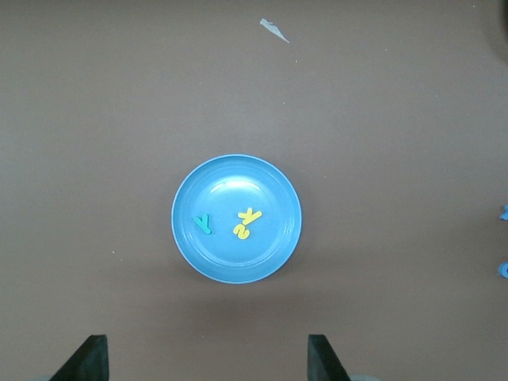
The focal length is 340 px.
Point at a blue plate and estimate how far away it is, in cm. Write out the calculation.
Location: (236, 210)
Endpoints: (172, 219), (300, 219)
Size in the image = 300 - 172 = 128 px
Actual size: about 19.6 cm
Distance from the camera = focal length * actual size / size in the image = 340 * 19.6 / 128 = 52.1 cm
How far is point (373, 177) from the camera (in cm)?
52.5
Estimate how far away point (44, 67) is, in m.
0.533
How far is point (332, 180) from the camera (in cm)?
52.9
